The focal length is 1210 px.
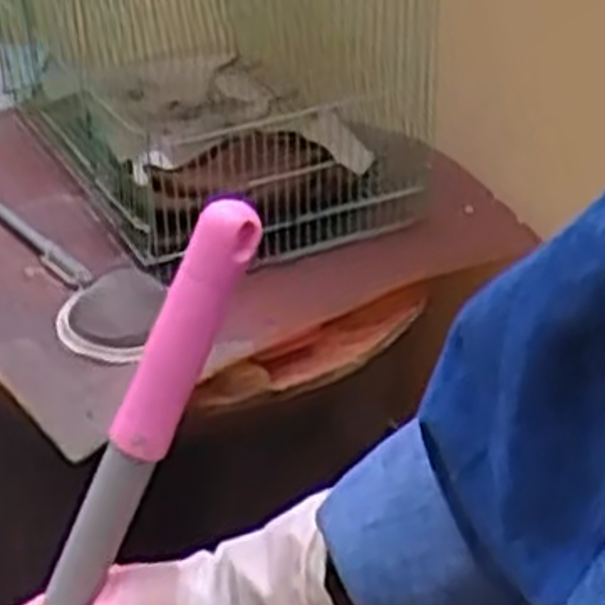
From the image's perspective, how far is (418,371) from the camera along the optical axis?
1.677 metres

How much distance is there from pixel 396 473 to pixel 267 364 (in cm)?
63.2

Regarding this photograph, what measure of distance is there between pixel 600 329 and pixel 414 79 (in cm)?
103.5

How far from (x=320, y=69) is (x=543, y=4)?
286 millimetres

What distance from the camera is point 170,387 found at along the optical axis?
565mm

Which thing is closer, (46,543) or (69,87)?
(46,543)

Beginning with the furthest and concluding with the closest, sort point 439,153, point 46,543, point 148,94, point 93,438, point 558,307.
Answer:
1. point 148,94
2. point 439,153
3. point 46,543
4. point 93,438
5. point 558,307

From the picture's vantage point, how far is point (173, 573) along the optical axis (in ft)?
1.954

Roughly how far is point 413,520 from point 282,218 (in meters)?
0.770

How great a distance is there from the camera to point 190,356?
56.2 centimetres

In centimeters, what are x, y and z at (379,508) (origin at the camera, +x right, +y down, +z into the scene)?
(3.3, 8.8, 51.8)

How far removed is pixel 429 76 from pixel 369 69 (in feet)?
0.248

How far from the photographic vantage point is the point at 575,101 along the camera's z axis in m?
1.499

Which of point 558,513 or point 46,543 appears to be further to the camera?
point 46,543

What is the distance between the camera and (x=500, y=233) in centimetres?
147.5

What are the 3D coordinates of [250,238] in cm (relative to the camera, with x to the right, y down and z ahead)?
(-2.4, -2.9, 54.9)

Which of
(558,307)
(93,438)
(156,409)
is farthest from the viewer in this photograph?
(93,438)

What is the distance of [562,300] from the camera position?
1.034ft

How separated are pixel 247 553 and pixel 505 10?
918mm

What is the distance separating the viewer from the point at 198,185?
124.5cm

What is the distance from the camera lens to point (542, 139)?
4.889 feet

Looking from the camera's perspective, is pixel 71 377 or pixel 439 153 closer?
pixel 71 377

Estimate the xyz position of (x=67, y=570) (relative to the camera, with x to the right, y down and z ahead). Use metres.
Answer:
(-0.121, 0.139, 0.618)
